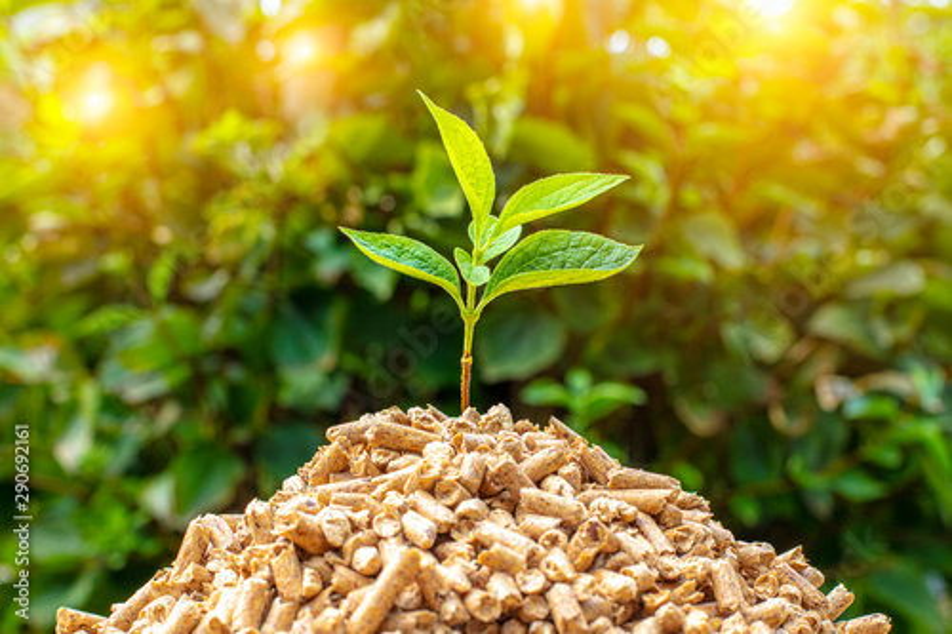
[request] Measure longest side of the topmost leaf near (467, 162).
a. 3 cm b. 6 cm
[reply] a.
[request] From the image, estimate how long the green leaf near (558, 261) really is.
a. 2 cm b. 3 cm
[reply] b.
